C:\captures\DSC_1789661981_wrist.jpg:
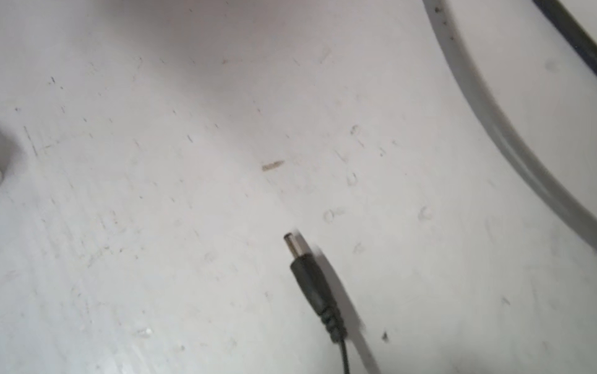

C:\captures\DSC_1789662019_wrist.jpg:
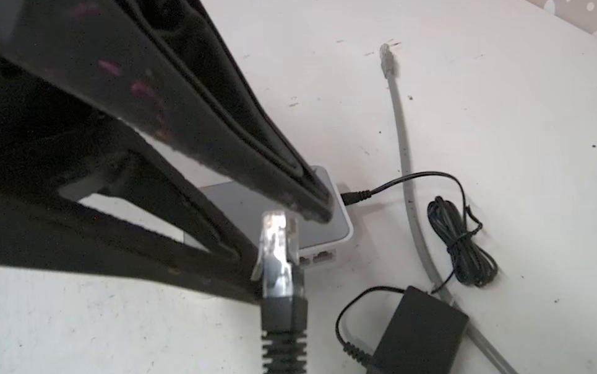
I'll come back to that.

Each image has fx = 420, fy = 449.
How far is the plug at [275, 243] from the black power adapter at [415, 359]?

12.3 centimetres

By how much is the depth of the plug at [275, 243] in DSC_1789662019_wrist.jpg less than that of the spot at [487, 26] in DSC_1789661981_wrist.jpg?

4.7 centimetres

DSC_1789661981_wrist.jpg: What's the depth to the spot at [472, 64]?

15.2 centimetres

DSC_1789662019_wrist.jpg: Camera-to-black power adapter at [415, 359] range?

19.7 centimetres

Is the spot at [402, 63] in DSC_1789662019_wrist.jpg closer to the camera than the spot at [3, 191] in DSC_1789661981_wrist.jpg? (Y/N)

N

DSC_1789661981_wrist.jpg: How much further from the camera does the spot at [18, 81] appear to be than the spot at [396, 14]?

2.7 centimetres

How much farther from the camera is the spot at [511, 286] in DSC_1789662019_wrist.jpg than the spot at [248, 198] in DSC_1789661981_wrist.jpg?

9.8 centimetres

